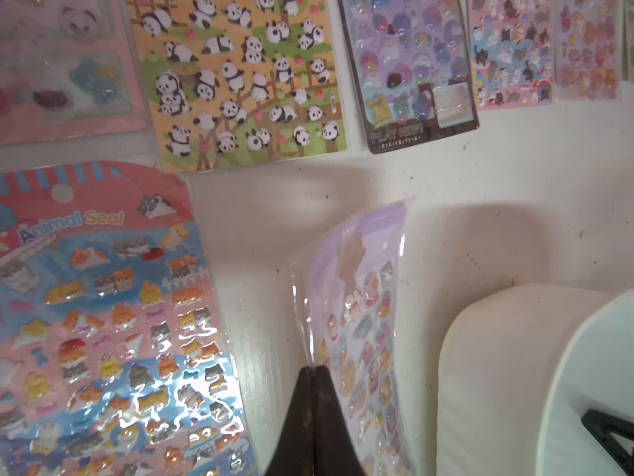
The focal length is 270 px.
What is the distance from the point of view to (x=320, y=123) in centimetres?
14.7

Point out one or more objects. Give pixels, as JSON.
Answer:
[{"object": "purple sheet", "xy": [361, 313]}]

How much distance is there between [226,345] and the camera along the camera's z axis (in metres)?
0.141

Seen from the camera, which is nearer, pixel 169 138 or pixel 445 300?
pixel 169 138

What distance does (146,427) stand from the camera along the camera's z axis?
0.424 ft

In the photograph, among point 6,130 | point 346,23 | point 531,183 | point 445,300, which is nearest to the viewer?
point 6,130

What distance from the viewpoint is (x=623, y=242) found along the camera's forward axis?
30.9 cm

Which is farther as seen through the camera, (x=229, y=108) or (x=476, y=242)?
(x=476, y=242)

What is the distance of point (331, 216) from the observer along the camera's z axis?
15.8 cm

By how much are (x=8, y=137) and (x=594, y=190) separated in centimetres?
43.5

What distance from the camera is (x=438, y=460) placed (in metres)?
0.194

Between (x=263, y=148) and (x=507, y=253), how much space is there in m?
0.216

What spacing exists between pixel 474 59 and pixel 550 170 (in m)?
0.126

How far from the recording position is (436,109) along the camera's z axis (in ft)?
0.583

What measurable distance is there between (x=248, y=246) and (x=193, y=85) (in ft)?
0.250

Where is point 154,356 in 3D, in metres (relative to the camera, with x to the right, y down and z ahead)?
(-0.079, 0.054, 0.128)

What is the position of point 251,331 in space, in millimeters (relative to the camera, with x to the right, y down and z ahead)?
(-36, 48, 146)

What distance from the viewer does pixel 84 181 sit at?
109 millimetres
